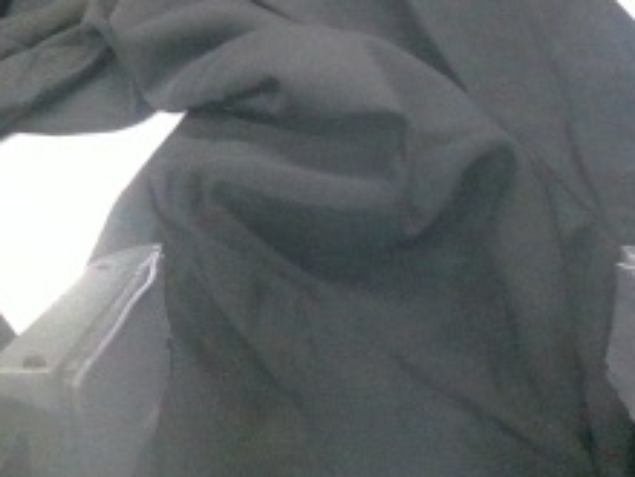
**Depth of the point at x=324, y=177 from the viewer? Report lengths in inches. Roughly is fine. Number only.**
5

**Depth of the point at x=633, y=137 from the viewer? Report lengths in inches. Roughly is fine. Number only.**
6

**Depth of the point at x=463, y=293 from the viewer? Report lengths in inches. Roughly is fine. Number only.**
5

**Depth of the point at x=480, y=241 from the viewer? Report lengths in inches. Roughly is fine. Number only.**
5

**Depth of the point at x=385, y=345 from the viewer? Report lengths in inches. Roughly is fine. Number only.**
4

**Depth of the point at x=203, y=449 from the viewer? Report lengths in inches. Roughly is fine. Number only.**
4

